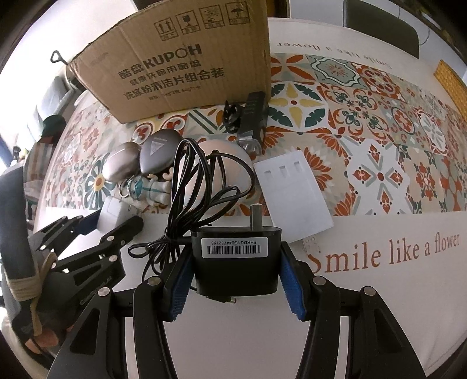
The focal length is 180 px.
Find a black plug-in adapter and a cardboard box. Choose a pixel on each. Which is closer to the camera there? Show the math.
Black plug-in adapter: pixel (237, 261), depth ≈ 9.5 cm
Cardboard box: pixel (175, 54), depth ≈ 12.1 cm
Compare the depths: 9.5 < 12.1
Closer to the camera: black plug-in adapter
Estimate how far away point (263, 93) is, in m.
0.17
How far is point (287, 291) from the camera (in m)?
0.08
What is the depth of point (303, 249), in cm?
14.4
